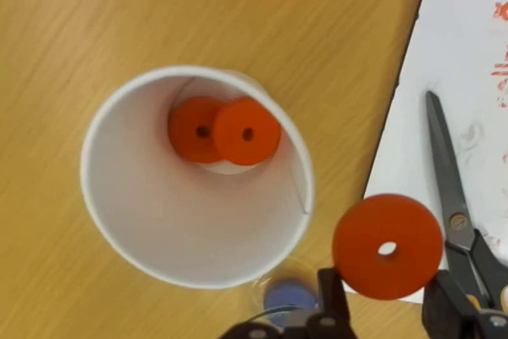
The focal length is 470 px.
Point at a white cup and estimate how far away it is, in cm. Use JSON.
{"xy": [203, 222], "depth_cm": 23.6}
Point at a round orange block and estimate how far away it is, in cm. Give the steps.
Position in the image: (388, 218)
Endpoints: (359, 202), (416, 290)
Apparent size = √((416 − 359)² + (290 − 202)²) = 105 px
Actual size ≈ 3.6 cm
Depth = focal length × actual size ÷ apparent size = 470 × 3.6 ÷ 105 = 16.1 cm
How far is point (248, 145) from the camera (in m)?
0.26
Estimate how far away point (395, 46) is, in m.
0.26
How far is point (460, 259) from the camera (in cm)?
30.4
